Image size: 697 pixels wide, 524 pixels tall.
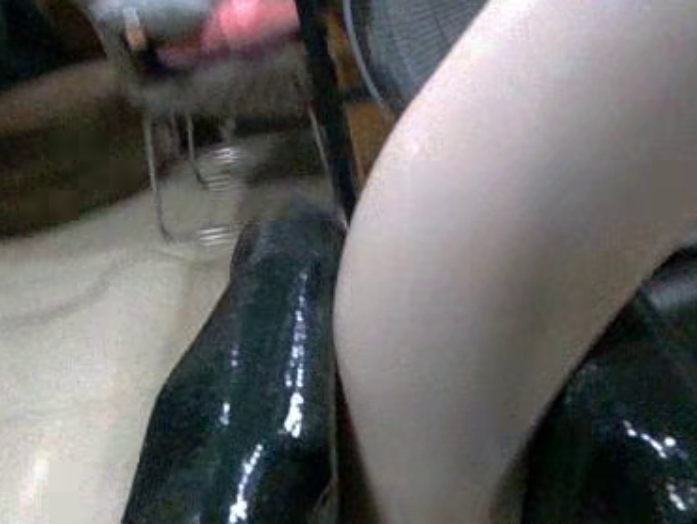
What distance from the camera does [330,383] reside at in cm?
6.4

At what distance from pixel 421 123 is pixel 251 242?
0.085 feet

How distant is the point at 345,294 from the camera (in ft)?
0.218

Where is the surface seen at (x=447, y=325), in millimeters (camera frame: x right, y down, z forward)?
(8, 5, 61)

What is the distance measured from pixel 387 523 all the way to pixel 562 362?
2.2 cm

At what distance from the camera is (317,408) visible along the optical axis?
0.060 m

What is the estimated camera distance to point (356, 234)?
6.7 centimetres

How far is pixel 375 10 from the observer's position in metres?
0.688

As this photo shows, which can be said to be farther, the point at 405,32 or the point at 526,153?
the point at 405,32

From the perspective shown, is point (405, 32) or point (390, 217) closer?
point (390, 217)

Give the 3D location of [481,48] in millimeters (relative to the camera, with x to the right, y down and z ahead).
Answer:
(11, -17, 60)

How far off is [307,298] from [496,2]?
0.099 feet

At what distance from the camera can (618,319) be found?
0.066 meters

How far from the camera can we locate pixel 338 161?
1.058 meters

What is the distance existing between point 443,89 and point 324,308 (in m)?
0.022

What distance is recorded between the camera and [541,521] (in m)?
0.068

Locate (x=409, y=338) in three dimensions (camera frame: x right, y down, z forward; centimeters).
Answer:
(0.5, 0.6, 6.2)

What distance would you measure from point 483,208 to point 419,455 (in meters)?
0.022

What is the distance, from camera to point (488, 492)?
2.70 inches
